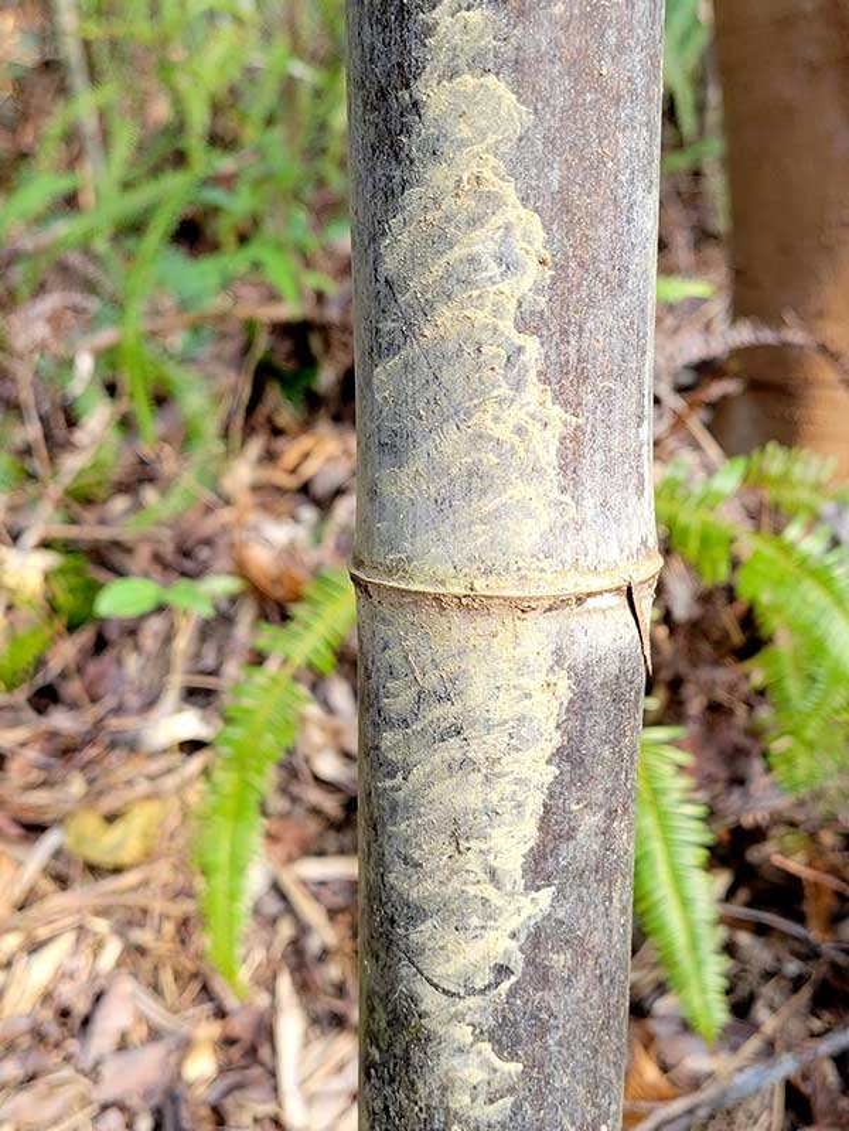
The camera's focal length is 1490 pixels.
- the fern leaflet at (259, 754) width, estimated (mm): 30
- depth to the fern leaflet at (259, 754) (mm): 704
